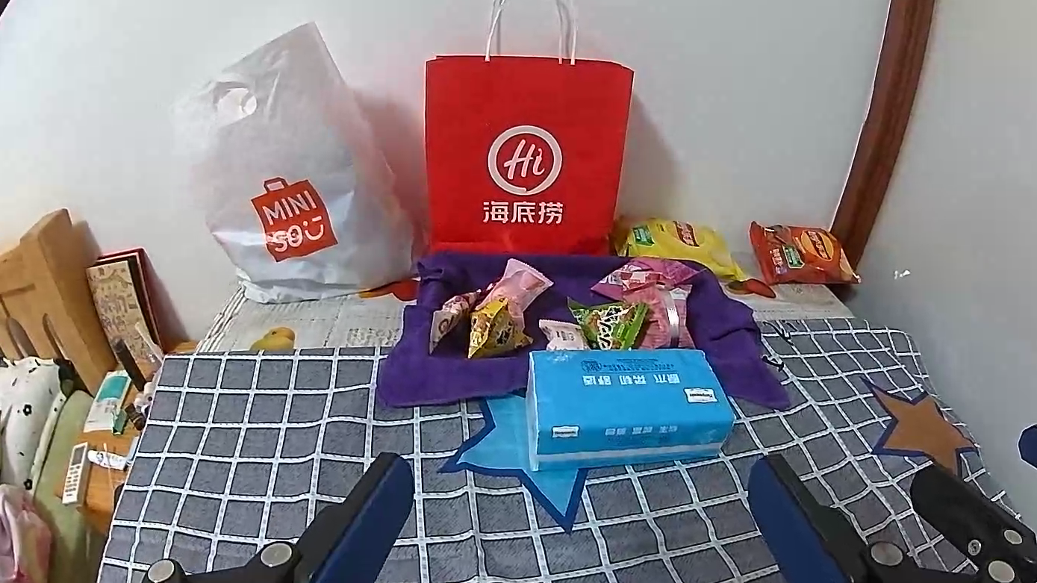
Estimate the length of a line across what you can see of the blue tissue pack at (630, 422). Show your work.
Real span ~ 9.2 cm
Endpoints: (627, 351), (632, 463)
Span in the image = sqrt((632 - 627)**2 + (463 - 351)**2) = 112 px
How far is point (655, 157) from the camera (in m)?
0.627
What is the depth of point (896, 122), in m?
0.572
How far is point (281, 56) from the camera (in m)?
0.300
